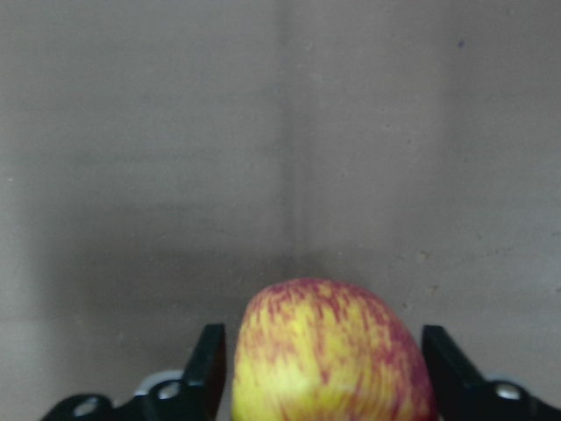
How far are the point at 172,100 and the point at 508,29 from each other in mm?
121

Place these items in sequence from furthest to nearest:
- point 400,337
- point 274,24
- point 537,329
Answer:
point 537,329
point 274,24
point 400,337

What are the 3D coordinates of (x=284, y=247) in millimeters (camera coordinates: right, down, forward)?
(-1, 15, 158)

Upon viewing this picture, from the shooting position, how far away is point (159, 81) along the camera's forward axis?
14.6 cm

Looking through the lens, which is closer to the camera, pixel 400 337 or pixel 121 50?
pixel 400 337

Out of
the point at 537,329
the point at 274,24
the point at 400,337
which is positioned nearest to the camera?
the point at 400,337

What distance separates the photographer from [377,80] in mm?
146

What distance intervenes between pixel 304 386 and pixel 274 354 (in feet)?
0.040

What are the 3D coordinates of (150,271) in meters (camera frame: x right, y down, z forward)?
(-0.054, 0.024, 0.160)

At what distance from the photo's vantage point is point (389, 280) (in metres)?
0.161

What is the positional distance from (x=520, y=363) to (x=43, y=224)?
0.654 feet

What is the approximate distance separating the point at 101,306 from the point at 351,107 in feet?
0.407

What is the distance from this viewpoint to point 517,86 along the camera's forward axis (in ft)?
0.481

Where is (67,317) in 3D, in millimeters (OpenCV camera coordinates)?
(-89, 43, 164)

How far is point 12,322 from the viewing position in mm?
165

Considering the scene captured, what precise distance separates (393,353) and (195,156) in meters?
0.095

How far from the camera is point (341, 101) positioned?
147 mm

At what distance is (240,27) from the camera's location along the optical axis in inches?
5.61

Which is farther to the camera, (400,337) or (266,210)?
(266,210)

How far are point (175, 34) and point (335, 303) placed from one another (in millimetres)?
106

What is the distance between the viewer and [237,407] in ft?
0.375

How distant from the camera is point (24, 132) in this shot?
15.0 cm
